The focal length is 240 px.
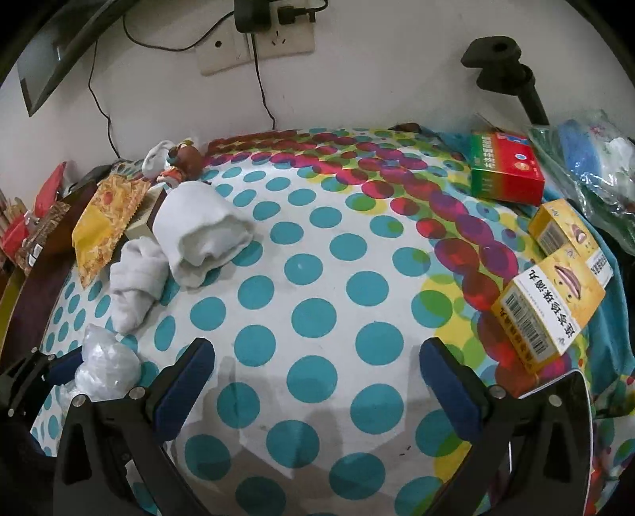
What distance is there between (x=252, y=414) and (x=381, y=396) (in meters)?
0.063

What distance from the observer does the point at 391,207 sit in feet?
0.595

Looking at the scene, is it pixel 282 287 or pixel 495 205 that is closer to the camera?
pixel 282 287

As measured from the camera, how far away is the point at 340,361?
11.5 centimetres

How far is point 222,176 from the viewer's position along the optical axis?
249 mm

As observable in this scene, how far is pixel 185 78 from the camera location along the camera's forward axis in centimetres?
25.1

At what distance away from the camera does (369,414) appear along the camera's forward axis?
97mm

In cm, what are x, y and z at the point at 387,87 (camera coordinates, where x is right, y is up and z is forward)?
(9.0, 23.5, 24.1)

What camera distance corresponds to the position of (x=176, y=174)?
223mm

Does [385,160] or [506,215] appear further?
[385,160]

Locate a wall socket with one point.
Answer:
[258,44]

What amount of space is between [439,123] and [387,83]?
9.0 cm

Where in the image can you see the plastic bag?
[105, 365]

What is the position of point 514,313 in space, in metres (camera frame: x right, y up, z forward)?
(0.106, -0.024, 0.098)

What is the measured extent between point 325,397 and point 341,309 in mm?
49

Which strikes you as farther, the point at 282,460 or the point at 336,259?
the point at 336,259

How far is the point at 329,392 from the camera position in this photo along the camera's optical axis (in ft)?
0.347

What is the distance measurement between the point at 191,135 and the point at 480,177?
429 millimetres

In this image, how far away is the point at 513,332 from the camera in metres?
0.100
